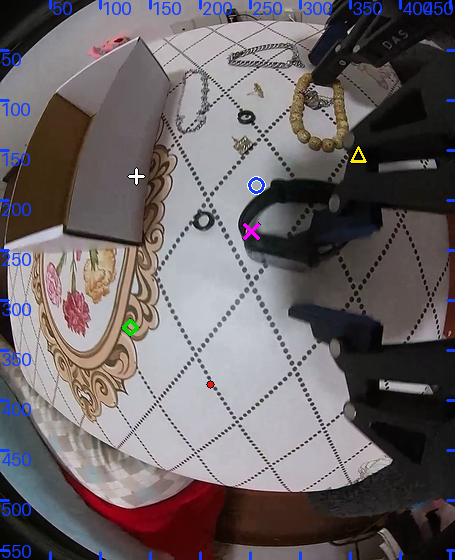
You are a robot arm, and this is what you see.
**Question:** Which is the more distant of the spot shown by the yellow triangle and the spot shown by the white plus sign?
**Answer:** the spot shown by the white plus sign

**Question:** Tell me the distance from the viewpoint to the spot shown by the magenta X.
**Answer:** roughly 13.2 centimeters

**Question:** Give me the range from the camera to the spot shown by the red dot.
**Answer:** roughly 13.9 centimeters

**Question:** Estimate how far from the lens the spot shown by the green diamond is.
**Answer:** roughly 15.0 centimeters

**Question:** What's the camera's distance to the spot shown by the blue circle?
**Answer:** roughly 13.1 centimeters

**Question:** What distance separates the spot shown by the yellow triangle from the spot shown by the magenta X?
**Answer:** roughly 8.1 centimeters

